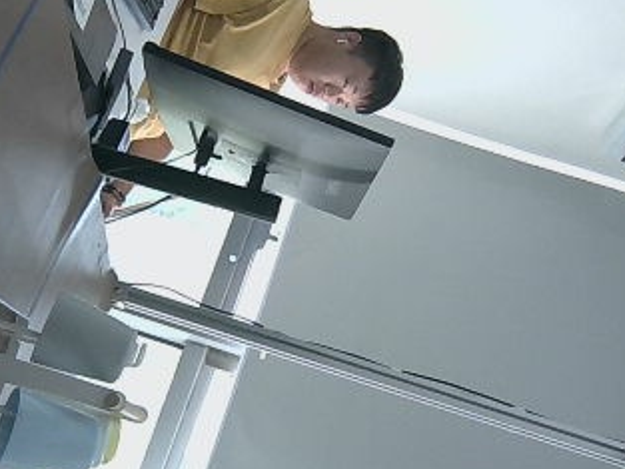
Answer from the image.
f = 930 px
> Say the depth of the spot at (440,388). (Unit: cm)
148.9 centimetres.
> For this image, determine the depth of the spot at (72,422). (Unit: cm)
82.1 centimetres.
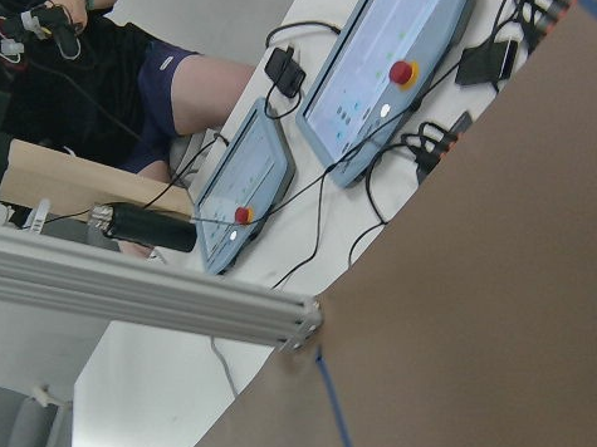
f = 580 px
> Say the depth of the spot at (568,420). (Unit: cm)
39.5 centimetres.
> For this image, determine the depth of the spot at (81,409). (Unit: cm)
165.0 centimetres.
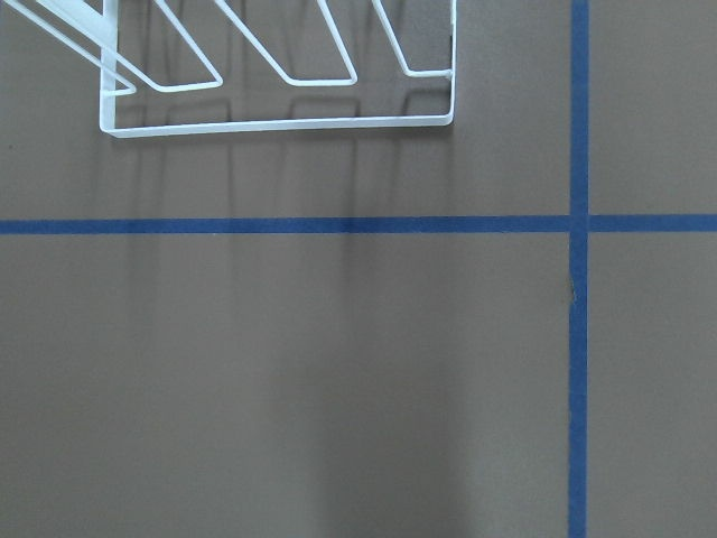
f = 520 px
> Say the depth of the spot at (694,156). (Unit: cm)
28.8 centimetres.
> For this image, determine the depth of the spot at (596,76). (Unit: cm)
29.8 centimetres.
